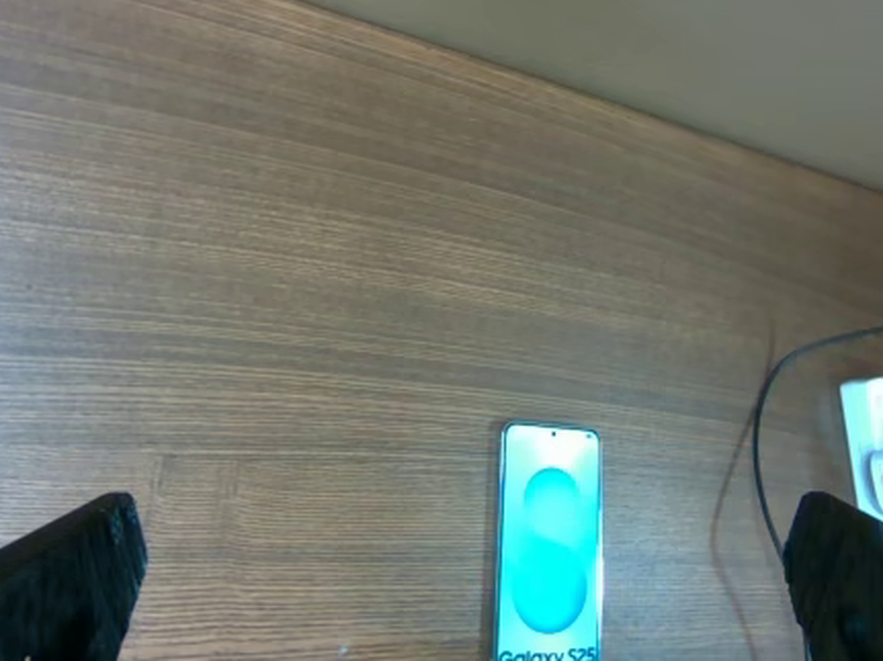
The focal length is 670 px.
Give me the side offset to the phone at x=548, y=524, measured from the fingertips. Measure in m. Round it.
right by 0.05
how far in front of the tool tip is the phone at x=548, y=524, along the approach
Measure in m. Round it.
0.23
